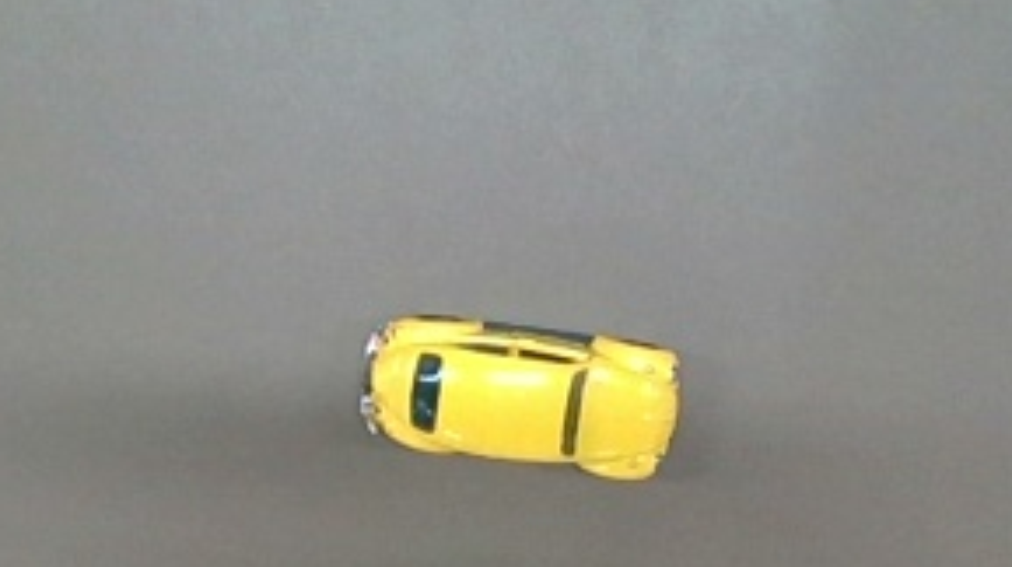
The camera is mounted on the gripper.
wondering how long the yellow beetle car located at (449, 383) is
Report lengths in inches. 4 in
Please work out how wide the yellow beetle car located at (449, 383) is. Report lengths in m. 0.05 m
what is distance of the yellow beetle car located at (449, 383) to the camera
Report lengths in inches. 18 in
